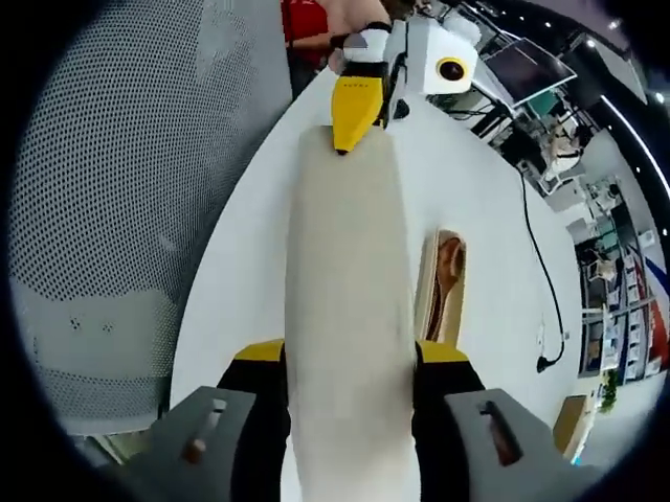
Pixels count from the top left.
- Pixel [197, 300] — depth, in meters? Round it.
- Around 0.16 m
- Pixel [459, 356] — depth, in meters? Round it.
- Around 0.08 m
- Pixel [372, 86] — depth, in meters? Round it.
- Around 0.10 m
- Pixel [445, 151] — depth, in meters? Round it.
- Around 0.36 m
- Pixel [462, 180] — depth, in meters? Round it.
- Around 0.34 m
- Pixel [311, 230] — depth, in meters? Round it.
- Around 0.11 m
